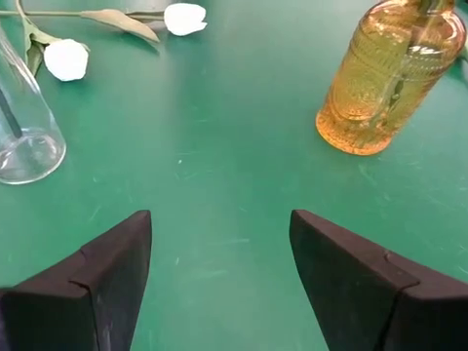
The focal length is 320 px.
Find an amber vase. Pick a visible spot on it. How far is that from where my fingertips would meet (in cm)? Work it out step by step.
Where the fingertips would meet: at (222, 230), depth ≈ 10.9 cm
Amber vase: at (390, 79), depth ≈ 20.6 cm
Ahead = object depth − fingertip depth = 20.6 − 10.9 = 9.7 cm
Right of the fingertips ≈ 11.9 cm
Down from the fingertips ≈ -8.1 cm
Distance = √(ahead² + right² + down²) = √(9.7² + 11.9² + (-8.1)²) = 17.4 cm
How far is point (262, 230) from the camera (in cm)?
21.3
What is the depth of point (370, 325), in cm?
6.8
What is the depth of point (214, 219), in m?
0.22
